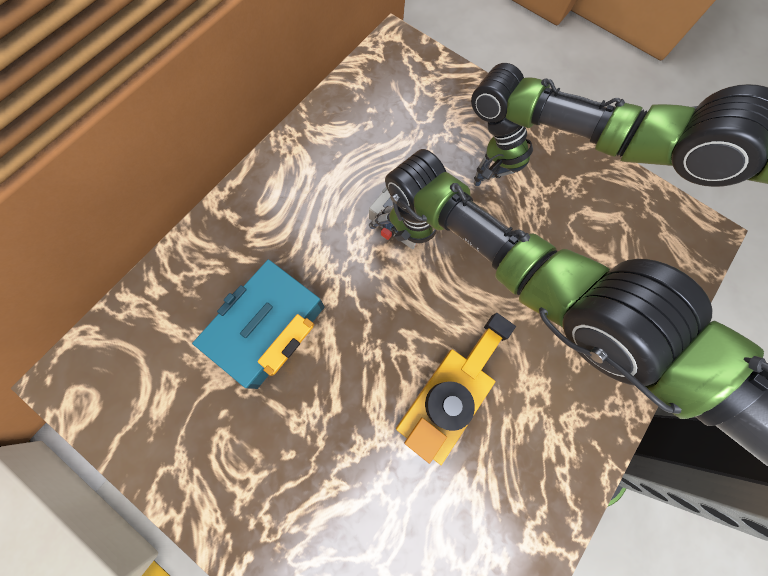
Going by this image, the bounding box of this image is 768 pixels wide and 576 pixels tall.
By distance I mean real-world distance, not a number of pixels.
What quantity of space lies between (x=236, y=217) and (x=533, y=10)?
2167mm

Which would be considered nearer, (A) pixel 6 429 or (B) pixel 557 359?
(B) pixel 557 359

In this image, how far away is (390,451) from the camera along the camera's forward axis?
750mm

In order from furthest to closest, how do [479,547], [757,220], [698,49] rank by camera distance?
[698,49]
[757,220]
[479,547]

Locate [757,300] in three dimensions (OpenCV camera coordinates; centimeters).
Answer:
(167.5, 5.6, 166.7)

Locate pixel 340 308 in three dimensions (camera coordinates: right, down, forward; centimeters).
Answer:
(-9.7, 4.6, 82.6)

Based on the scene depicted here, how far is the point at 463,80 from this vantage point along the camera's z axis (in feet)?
3.31

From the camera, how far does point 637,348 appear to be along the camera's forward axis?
336 millimetres

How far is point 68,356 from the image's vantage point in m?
0.78

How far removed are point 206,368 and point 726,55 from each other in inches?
116.99

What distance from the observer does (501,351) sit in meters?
0.81

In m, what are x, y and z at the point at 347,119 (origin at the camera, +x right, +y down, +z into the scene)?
(-0.094, -0.436, 0.961)

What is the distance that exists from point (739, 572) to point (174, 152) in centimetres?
246.4

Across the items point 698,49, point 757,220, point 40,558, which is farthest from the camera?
point 698,49

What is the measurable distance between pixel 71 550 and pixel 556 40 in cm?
301.1

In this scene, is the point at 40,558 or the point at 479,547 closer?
the point at 479,547

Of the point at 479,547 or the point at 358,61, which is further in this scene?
the point at 358,61

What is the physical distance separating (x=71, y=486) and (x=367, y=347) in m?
1.31

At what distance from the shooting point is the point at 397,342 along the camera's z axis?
81.0 centimetres

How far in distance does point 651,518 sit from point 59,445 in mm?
2262

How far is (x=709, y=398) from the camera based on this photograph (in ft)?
1.05

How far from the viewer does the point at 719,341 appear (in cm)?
33.8

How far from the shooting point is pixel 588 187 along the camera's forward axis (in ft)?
3.06
